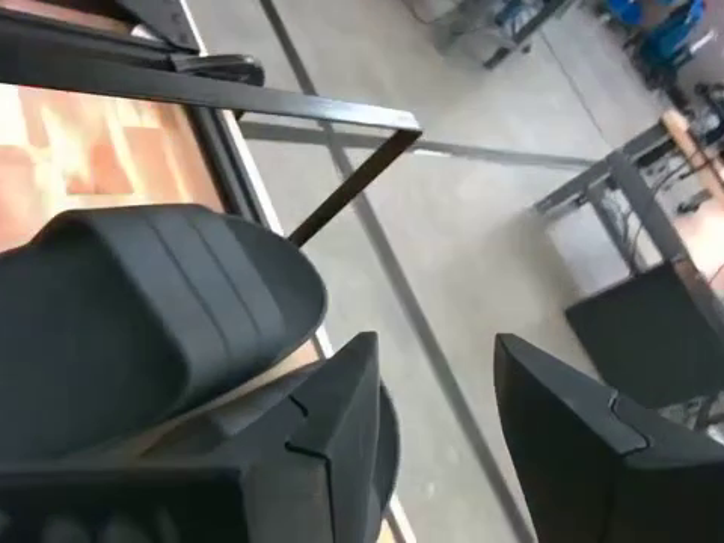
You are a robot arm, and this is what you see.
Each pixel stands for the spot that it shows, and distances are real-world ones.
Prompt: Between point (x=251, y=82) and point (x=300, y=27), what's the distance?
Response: They're about 201.5 cm apart.

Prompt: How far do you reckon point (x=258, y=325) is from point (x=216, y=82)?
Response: 10.8 cm or so.

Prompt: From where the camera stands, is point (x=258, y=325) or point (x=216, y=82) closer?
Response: point (x=216, y=82)

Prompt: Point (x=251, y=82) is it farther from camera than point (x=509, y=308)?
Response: no

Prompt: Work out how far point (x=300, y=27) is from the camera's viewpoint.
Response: The camera is 219.8 cm from point (x=300, y=27).

